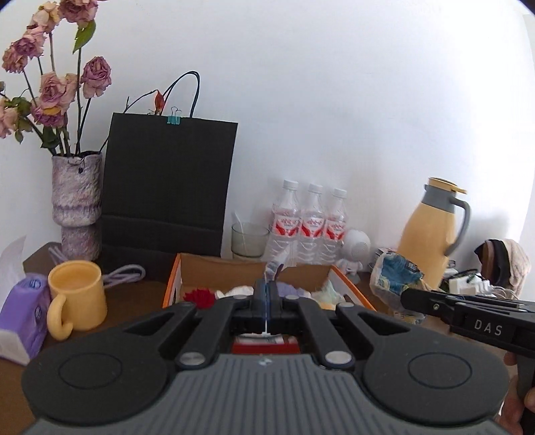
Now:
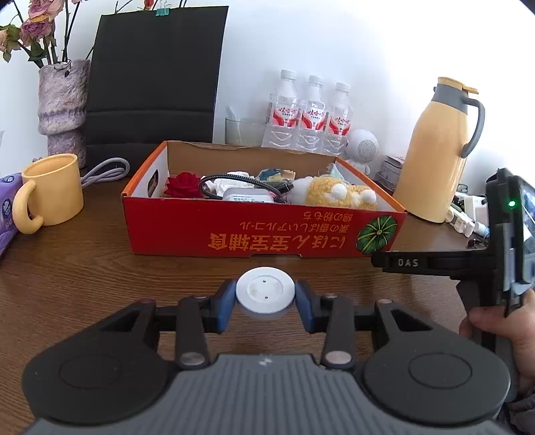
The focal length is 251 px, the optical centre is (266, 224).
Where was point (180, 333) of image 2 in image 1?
on the gripper
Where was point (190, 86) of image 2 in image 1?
[201, 203]
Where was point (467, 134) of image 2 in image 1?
[453, 233]
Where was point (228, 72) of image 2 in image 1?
[234, 179]
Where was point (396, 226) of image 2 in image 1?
hidden
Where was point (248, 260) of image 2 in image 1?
hidden
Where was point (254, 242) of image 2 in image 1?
hidden
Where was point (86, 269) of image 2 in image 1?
hidden
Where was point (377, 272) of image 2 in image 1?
hidden
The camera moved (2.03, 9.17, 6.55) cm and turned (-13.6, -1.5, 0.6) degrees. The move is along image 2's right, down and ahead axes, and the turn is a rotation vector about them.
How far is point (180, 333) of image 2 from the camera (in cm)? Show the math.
In image 1: it moves with the camera, so can't triangulate
Depth by eye ≈ 7.1 cm
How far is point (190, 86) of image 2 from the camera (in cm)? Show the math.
In image 1: (201, 203)
Lens distortion: too large to triangulate
Depth by eye ≈ 36.1 cm
